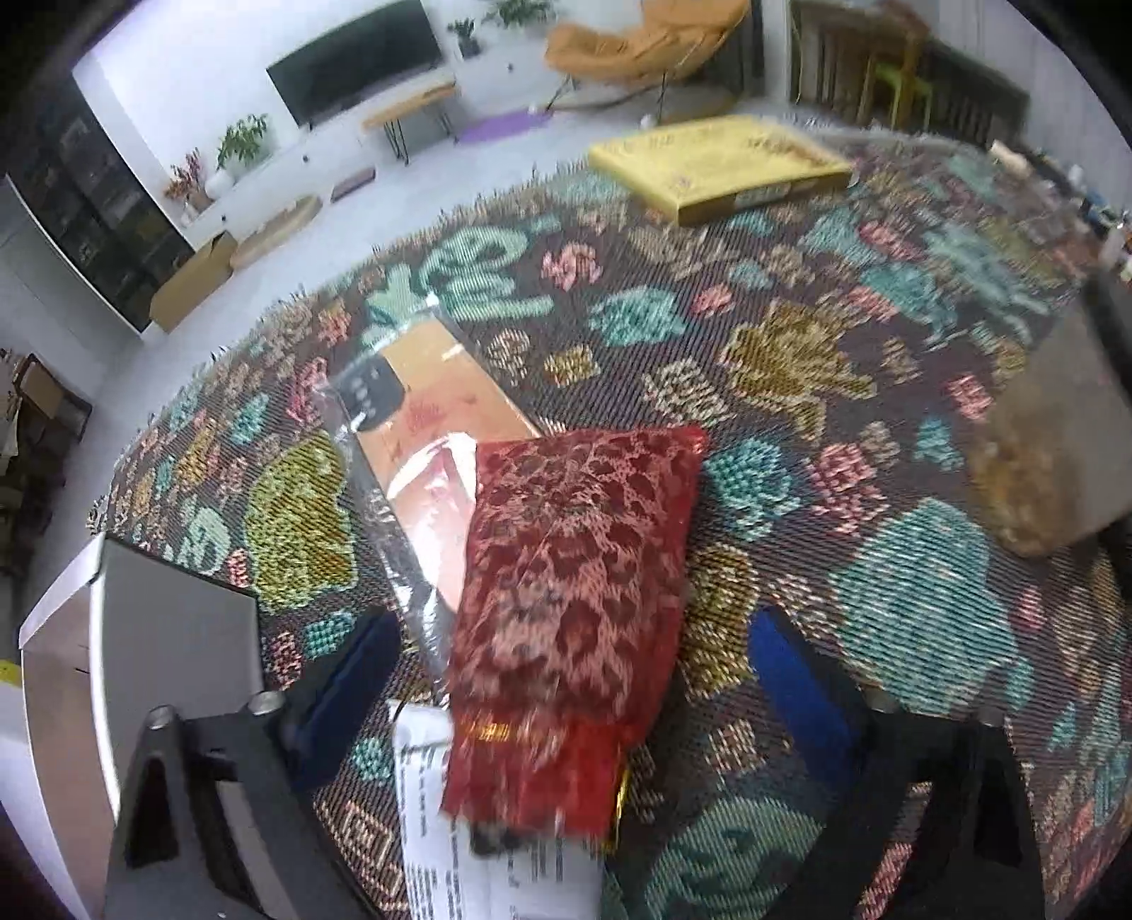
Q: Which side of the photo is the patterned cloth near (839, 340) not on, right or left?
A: left
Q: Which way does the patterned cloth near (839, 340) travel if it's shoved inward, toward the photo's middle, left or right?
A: left
